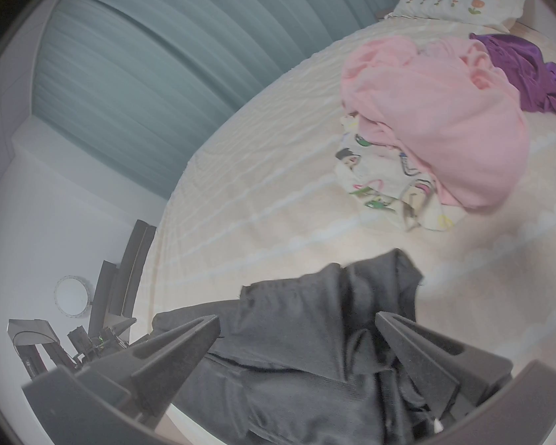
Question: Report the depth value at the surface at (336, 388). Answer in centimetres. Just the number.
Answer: 9.3

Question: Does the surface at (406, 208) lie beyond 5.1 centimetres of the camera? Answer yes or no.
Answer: yes

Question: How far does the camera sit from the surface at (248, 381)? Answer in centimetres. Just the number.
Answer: 14.5

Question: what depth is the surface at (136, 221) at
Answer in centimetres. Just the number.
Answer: 185.9

